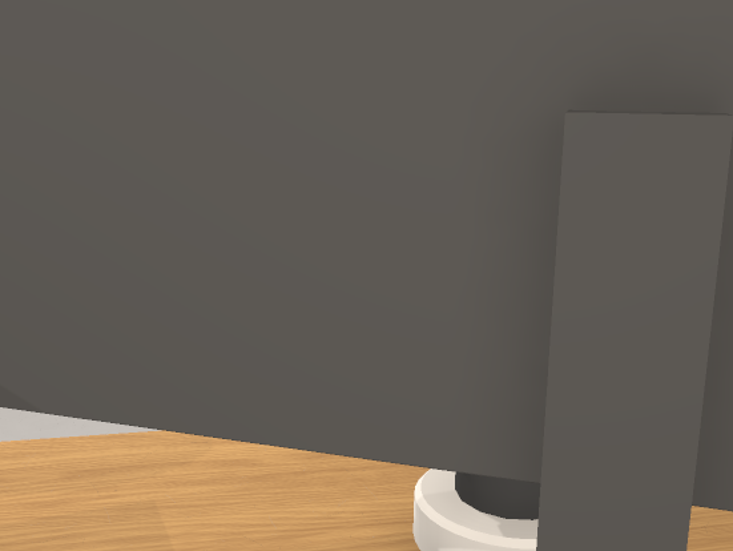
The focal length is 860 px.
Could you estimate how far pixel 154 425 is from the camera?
413 mm

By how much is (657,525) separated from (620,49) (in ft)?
0.59

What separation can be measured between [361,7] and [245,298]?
135 millimetres

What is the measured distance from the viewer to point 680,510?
1.064 ft

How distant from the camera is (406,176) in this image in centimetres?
35.3

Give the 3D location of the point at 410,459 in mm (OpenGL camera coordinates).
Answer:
(19, -81, -379)

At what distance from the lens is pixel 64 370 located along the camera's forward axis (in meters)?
0.42

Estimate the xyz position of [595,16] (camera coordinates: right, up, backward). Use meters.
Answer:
(0.085, 0.096, -0.321)

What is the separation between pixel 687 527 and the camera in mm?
325

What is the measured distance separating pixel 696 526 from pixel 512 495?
0.16m

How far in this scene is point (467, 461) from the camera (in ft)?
1.22

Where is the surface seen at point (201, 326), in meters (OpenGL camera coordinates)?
(-0.076, -0.024, -0.394)

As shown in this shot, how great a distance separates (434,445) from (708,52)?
0.625 ft

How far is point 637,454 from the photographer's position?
0.32m

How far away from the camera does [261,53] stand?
1.178ft

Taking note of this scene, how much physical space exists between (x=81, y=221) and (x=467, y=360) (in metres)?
0.19

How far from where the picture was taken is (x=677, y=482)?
0.32m

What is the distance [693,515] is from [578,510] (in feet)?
1.01
